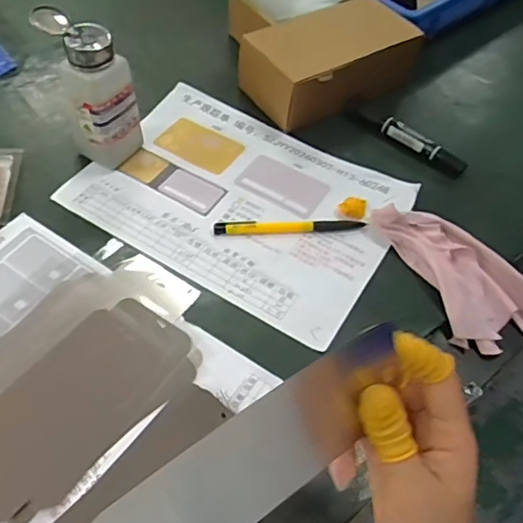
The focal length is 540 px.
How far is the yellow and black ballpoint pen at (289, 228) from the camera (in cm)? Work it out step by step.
Edge pixels: (213, 229), (366, 225)
Real span across the view ~ 14.3 cm
Span in the image = sqrt((366 - 213)**2 + (229 - 225)**2) = 153 px
Distance from the camera = focal length * real span / span in the image = 540 * 14.3 / 153 = 50.5 cm
